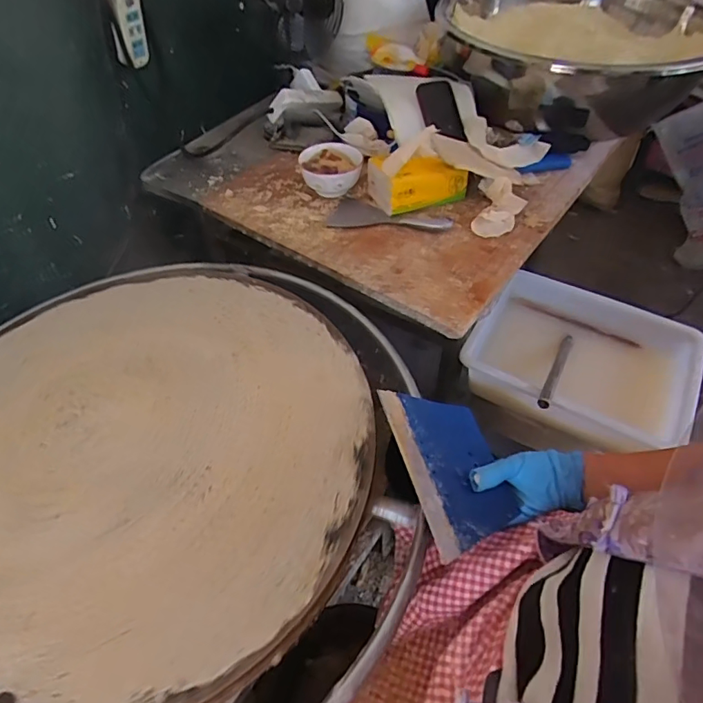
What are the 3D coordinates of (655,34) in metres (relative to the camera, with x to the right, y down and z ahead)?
(0.591, -0.616, 0.953)

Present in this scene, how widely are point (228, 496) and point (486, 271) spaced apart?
0.506 m

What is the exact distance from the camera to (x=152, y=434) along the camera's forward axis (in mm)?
588

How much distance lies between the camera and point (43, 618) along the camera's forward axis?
460 millimetres

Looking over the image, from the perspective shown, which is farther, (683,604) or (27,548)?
(27,548)

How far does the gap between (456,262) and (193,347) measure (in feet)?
1.400

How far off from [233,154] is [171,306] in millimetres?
580

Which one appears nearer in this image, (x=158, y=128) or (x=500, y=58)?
(x=500, y=58)

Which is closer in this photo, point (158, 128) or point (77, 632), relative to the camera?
point (77, 632)

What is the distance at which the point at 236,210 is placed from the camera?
0.919m

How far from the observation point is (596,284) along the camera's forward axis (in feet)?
5.472

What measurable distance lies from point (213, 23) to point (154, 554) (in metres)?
1.098

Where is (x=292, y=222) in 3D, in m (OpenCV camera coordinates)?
(-0.107, -0.232, 0.885)

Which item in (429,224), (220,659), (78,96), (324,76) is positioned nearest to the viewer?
(220,659)

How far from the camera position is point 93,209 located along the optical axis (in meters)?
1.065

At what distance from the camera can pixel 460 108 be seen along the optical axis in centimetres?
100.3

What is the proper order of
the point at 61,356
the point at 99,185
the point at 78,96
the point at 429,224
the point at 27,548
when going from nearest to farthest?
the point at 27,548 < the point at 61,356 < the point at 429,224 < the point at 78,96 < the point at 99,185

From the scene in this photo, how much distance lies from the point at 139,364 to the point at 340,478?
322 mm

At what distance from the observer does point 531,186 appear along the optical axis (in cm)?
89.4

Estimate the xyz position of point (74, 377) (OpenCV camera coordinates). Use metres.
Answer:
(-0.366, 0.034, 0.647)

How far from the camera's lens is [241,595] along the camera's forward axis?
469mm

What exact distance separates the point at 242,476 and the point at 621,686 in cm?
39.4

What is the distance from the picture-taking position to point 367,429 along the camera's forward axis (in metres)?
0.579
